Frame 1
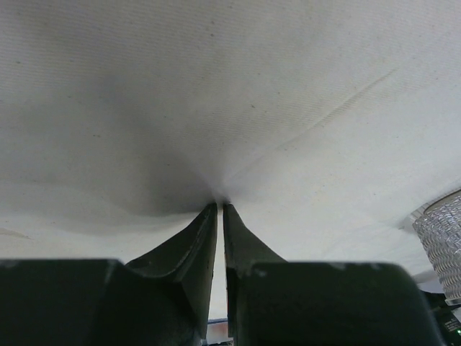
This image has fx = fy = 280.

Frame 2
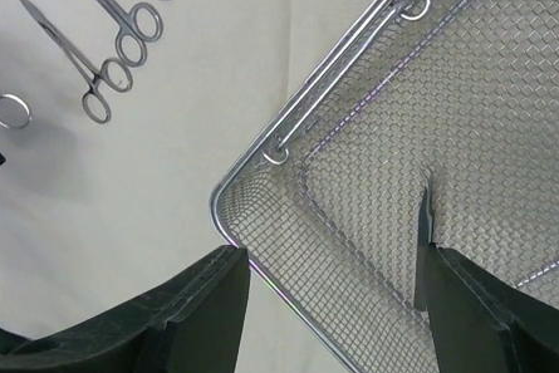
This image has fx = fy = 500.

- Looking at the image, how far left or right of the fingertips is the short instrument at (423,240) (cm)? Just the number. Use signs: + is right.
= +6
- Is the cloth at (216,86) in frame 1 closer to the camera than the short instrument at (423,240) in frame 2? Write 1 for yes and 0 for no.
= 1
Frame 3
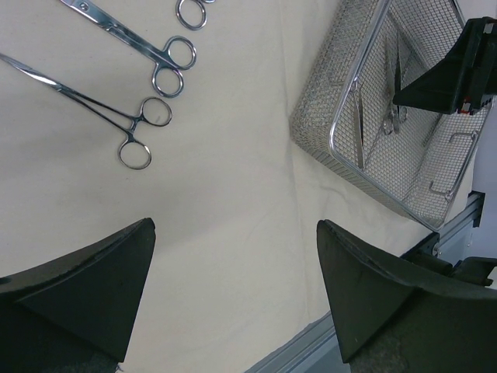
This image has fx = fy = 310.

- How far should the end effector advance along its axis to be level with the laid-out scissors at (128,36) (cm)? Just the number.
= 16
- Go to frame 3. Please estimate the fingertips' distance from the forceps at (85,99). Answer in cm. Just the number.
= 16
